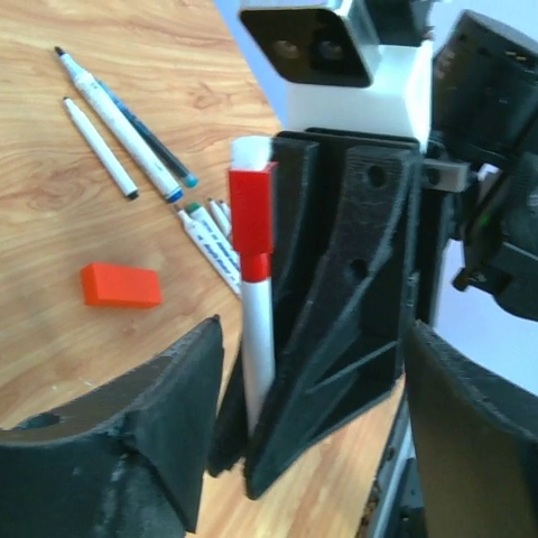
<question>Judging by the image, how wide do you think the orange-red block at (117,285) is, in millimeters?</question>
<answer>27 mm</answer>
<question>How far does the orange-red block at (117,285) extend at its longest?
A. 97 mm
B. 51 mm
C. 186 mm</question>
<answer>B</answer>
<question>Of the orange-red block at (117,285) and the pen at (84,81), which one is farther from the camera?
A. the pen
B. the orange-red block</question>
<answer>A</answer>
